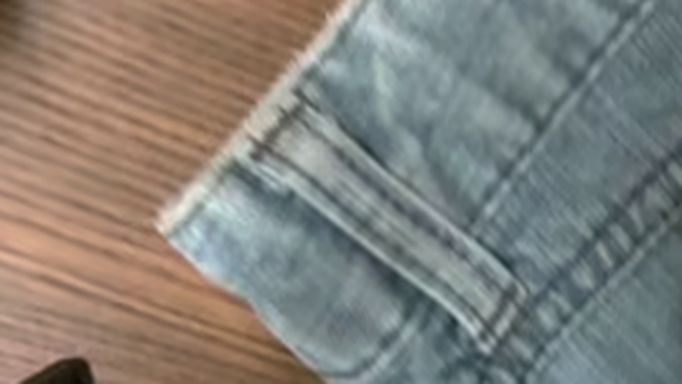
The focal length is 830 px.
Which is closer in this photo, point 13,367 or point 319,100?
point 319,100

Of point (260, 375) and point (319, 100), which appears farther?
point (260, 375)

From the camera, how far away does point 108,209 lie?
0.498 feet

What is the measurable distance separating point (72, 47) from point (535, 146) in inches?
3.13

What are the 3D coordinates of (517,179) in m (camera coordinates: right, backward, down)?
(0.029, -0.133, -0.002)

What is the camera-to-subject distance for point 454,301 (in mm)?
138

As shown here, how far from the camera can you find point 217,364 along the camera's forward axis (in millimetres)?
159

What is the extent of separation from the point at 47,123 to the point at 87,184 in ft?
0.041

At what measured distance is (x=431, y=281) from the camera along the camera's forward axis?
0.137 metres

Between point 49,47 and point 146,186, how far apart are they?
29 millimetres

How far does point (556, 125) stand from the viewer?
130mm

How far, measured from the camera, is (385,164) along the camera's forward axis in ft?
0.441

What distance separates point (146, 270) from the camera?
15.4cm

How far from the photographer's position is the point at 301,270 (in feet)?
0.453

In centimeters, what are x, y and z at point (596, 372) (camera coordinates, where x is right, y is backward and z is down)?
(4.4, -14.0, 3.1)

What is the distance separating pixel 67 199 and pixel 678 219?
0.343 ft

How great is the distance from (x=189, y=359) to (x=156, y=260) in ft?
0.065

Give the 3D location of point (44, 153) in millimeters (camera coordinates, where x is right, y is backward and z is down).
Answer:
(-50, -149, -7)

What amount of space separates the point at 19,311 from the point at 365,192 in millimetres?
67

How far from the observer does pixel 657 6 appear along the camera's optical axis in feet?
0.405
